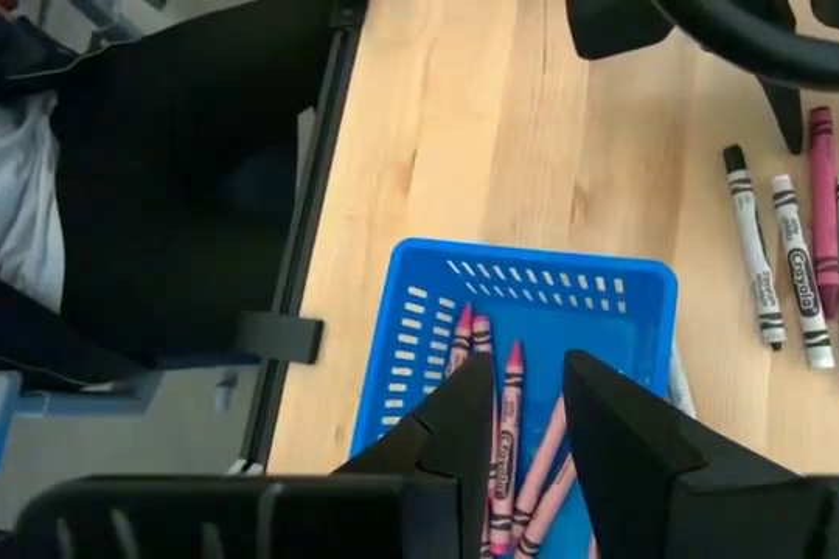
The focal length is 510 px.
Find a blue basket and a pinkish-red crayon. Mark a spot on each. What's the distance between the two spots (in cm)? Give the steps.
Blue basket: pixel (567, 302), depth ≈ 22.8 cm
Pinkish-red crayon: pixel (822, 124), depth ≈ 21.5 cm
Offset across the image ≈ 13.3 cm
Depth offset = 22.8 − 21.5 = 1.3 cm
Distance = √(offset across the image² + depth offset²) = √(13.3² + 1.3²) = 13.4 cm
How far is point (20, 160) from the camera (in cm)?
51.7
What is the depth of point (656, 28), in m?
0.18
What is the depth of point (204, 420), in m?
0.95
